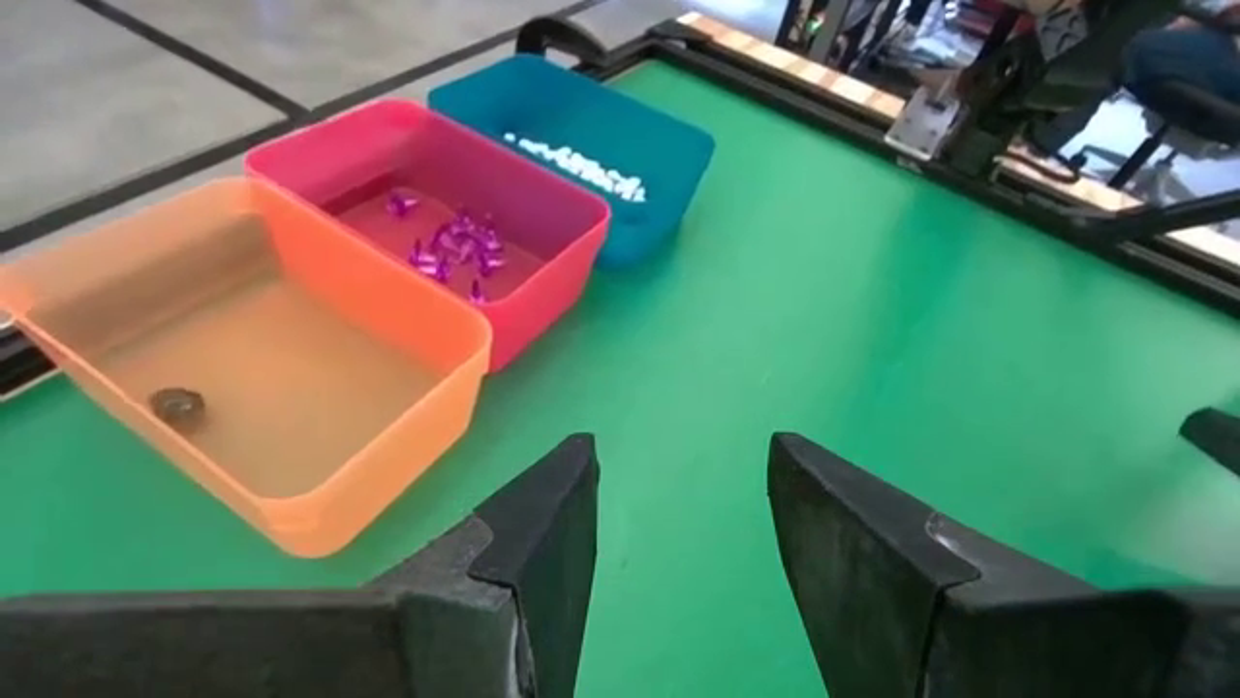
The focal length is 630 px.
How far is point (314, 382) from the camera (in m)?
0.351
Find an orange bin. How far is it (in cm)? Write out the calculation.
Pixel: (272, 386)
Opposite edges: (115, 222), (427, 467)
Apparent size = sqrt((427 - 115)^2 + (467 - 222)^2) = 397 px
Physical size: about 20.6 cm
Distance = focal length * physical size / apparent size = 630 * 20.6 / 397 = 32.7 cm
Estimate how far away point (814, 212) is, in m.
0.583
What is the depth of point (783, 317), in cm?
47.1
